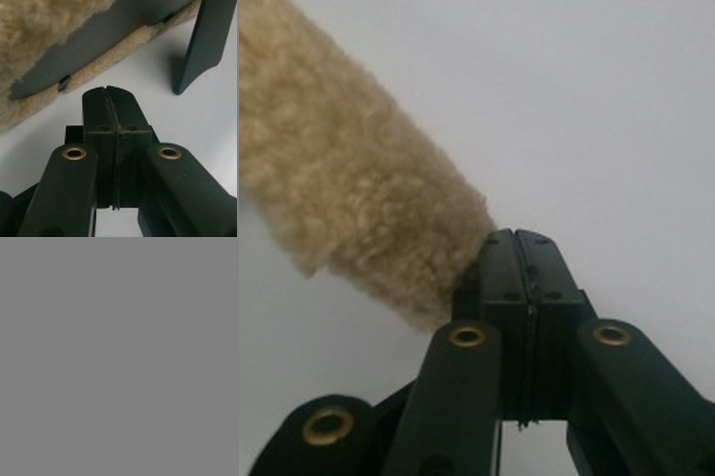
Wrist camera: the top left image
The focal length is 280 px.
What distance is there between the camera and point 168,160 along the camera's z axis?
0.253 ft

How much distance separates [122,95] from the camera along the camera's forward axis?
0.382 ft

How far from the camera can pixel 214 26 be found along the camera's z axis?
184mm

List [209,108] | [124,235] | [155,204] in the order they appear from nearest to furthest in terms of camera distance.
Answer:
[155,204] → [124,235] → [209,108]

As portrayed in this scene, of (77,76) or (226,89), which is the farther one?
(226,89)

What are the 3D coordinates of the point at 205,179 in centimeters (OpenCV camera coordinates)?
(2.1, 1.5, 7.0)

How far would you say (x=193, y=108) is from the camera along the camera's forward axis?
19.0 centimetres

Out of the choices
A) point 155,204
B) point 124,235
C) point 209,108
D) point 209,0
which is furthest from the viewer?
point 209,108

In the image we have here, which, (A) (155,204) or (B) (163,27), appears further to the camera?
(B) (163,27)

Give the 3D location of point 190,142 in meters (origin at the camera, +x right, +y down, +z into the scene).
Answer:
(0.044, 0.015, 0.176)

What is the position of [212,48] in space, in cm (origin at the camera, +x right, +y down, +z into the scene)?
(6.3, -4.8, 19.7)

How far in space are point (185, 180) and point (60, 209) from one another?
3.1 cm

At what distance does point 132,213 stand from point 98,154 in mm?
70

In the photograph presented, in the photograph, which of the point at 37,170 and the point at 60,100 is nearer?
the point at 37,170

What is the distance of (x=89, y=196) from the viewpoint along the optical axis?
2.46 inches

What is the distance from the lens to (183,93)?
0.637 feet

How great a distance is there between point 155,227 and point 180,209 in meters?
0.021

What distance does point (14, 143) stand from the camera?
144 mm

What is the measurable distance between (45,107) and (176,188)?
0.112m

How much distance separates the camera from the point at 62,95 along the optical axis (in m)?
0.167

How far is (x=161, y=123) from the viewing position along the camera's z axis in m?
0.177

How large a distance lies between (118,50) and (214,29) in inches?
2.49
